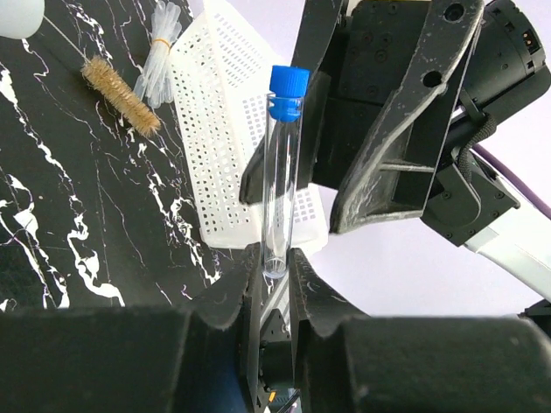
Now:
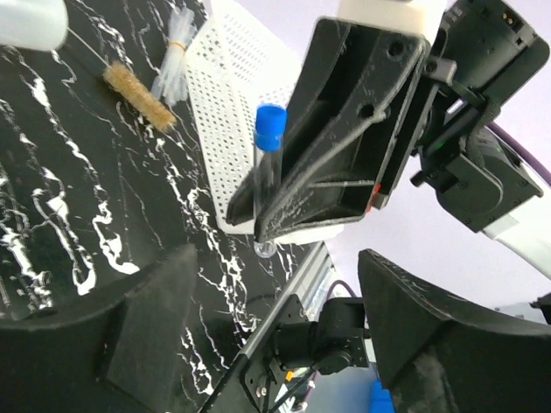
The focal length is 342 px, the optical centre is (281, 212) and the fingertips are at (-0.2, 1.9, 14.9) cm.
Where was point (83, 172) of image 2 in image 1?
[57, 181]
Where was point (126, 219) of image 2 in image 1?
[104, 233]
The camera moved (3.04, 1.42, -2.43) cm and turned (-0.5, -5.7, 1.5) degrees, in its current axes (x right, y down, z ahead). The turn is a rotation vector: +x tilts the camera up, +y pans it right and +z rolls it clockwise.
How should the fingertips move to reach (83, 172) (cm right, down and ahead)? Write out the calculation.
Match in image 1: (57, 181)
Lens distortion: small
Without the rotation = (57, 181) rotated by (0.5, 5.7, -1.5) degrees = (102, 185)
Shift in x = 102 - 83 = 19 px
Pixels from centre = 102 - 281 = -179 px
Depth = (focal length * move right - pixels from centre * move ahead) / shift = (342 * 3.04 - (-179) * (-2.43)) / 19 = (1039.68 - 434.97) / 19 = 604.71 / 19 = 31.8 cm
Right of the camera ~ -18.6 cm
Down from the camera ~ -3.7 cm
Offset = (right, down, depth) - fingertips = (-18.6, -3.7, 31.8) - (-0.2, 1.9, 14.9) = (-18.4, -5.6, 16.9) cm
If I closed now, would that point be between the fingertips? no
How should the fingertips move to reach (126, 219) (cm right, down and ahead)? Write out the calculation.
Match in image 1: (104, 233)
Lens distortion: small
Without the rotation = (104, 233) rotated by (0.5, 5.7, -1.5) degrees = (146, 233)
Shift in x = 146 - 126 = 20 px
Pixels from centre = 146 - 281 = -135 px
Depth = (focal length * move right - pixels from centre * move ahead) / shift = (342 * 3.04 - (-135) * (-2.43)) / 20 = (1039.68 - 328.05) / 20 = 711.63 / 20 = 35.6 cm
Right of the camera = (x - centre x) * depth / focal length = (126 - 281) * 35.6 / 342 = -16.1 cm
Down from the camera = (y - centre y) * depth / focal length = (219 - 212) * 35.6 / 342 = 0.7 cm
Offset = (right, down, depth) - fingertips = (-16.1, 0.7, 35.6) - (-0.2, 1.9, 14.9) = (-15.9, -1.2, 20.7) cm
If I closed now, would that point be between the fingertips? no
